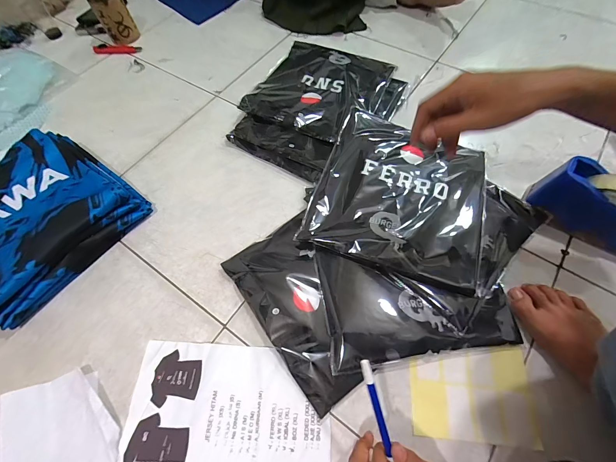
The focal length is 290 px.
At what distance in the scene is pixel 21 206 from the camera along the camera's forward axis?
551mm

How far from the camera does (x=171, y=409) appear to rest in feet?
1.36

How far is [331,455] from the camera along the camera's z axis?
391mm

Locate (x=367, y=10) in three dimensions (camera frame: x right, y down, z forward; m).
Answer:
(0.174, -0.641, 0.859)

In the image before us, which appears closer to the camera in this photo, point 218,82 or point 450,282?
point 450,282

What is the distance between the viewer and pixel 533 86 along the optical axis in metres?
0.30

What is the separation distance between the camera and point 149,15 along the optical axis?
0.91 meters

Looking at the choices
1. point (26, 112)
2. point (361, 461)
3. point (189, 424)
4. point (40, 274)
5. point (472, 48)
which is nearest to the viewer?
point (361, 461)

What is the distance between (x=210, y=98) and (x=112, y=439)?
2.323 feet

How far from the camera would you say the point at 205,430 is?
0.41m

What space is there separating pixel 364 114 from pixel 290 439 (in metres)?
0.59

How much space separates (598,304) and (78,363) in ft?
2.70

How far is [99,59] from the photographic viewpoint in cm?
84.9

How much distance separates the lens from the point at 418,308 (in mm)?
450

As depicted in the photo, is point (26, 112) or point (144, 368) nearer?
point (144, 368)

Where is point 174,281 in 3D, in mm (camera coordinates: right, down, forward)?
(-234, 89, 514)

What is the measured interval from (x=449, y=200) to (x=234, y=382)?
1.525ft

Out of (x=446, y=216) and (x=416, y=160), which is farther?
(x=416, y=160)

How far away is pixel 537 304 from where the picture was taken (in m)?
0.46

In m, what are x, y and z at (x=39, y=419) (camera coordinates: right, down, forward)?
(-0.377, 0.265, 0.414)

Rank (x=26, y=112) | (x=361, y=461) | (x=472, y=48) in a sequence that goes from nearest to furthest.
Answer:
1. (x=361, y=461)
2. (x=26, y=112)
3. (x=472, y=48)

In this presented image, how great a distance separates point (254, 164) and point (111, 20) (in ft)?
2.09

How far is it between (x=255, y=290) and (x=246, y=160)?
0.30 m
